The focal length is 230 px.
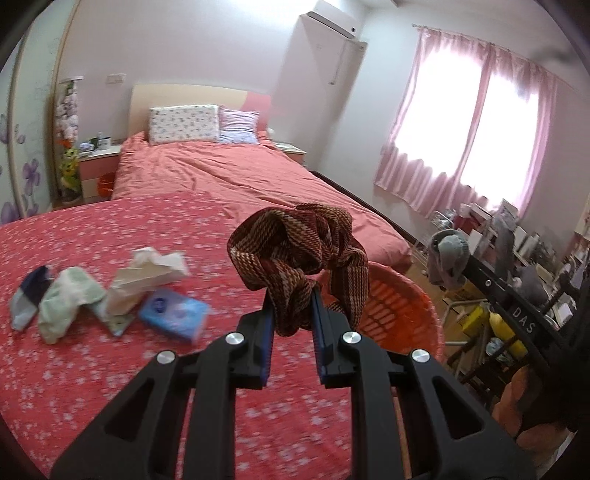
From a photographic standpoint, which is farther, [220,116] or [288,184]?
[220,116]

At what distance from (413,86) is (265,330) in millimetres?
2854

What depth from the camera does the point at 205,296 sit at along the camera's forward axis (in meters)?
0.271

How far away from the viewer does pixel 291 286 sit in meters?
0.099

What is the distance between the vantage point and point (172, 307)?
219 mm

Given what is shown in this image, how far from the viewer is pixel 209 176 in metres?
1.229

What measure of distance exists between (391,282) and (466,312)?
1.552 meters

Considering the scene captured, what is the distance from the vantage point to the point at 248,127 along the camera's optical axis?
206.1cm

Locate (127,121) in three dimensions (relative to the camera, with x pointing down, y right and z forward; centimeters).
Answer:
(-109.5, -152.7, 142.9)

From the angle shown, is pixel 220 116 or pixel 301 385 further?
pixel 220 116

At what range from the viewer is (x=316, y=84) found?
93.46 inches

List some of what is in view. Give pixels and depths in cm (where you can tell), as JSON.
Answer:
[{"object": "pale green sock", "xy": [65, 301]}, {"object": "crumpled white tissue", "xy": [148, 273], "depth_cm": 21.1}, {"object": "navy-and-grey sock", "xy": [26, 299]}, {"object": "red-brown woven scrunchie", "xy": [299, 255], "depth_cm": 10.9}, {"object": "counter", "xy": [92, 388]}, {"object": "blue tissue pack", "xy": [173, 312], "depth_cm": 21.5}]

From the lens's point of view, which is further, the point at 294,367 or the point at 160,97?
the point at 160,97

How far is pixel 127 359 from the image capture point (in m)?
0.164

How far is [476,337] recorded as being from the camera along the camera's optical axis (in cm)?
91.6

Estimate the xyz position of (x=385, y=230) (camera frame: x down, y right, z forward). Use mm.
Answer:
(-67, 516, 1217)

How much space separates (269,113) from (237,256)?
2553 millimetres

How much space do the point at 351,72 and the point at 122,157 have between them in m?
2.950
